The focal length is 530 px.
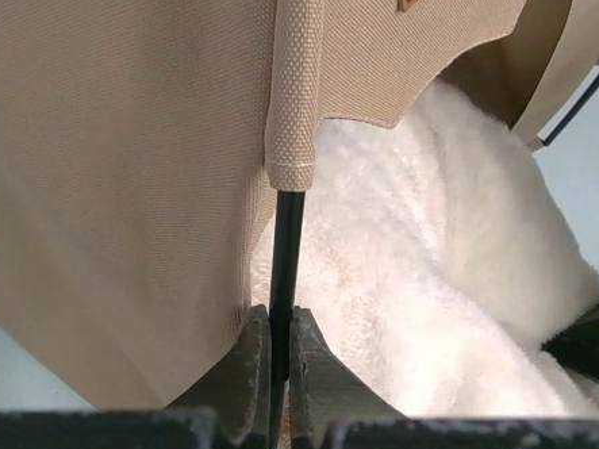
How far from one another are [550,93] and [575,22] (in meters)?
0.068

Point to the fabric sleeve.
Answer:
(296, 64)

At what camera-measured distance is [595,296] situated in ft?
1.119

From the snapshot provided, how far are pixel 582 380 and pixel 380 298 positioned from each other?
0.220m

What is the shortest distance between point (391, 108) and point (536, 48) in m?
0.180

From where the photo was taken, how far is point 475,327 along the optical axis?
212 mm

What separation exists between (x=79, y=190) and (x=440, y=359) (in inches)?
5.67

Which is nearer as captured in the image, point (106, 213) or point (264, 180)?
point (264, 180)

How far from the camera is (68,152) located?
0.537ft

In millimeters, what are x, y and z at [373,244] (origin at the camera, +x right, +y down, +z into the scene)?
(29, 8, 209)

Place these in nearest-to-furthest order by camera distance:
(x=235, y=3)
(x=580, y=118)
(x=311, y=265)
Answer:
(x=235, y=3)
(x=311, y=265)
(x=580, y=118)

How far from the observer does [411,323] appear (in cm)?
20.1

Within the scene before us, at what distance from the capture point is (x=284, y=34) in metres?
0.105

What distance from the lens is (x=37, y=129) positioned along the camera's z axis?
0.165 m

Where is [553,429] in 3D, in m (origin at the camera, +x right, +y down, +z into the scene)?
(0.017, 0.013, 0.034)

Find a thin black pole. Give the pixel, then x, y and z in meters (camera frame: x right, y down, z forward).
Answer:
(285,246), at (-0.003, 0.005, 0.120)

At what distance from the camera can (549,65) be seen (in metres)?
0.306

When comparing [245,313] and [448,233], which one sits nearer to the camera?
[245,313]

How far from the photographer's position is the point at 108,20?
0.432 ft
